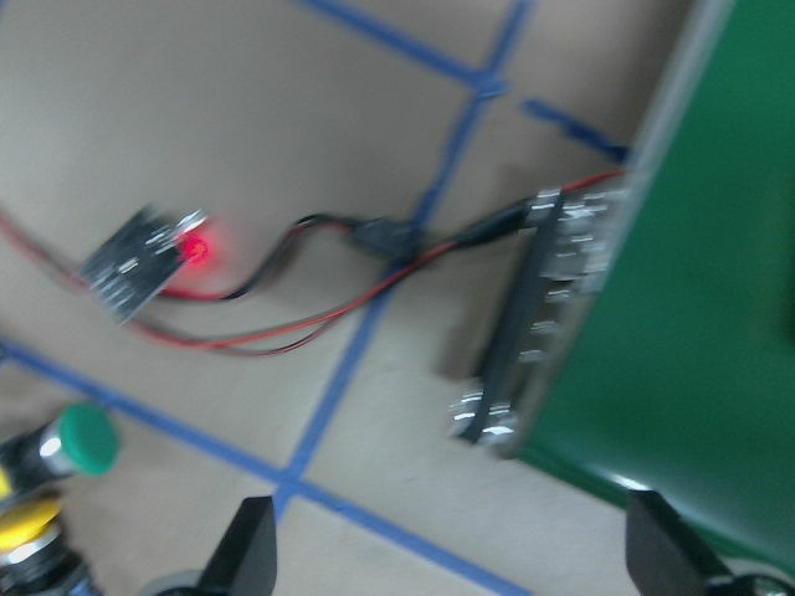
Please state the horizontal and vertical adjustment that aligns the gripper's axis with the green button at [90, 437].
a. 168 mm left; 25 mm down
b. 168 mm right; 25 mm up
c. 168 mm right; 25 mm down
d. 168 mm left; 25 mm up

a.

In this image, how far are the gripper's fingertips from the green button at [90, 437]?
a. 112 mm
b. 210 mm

b.

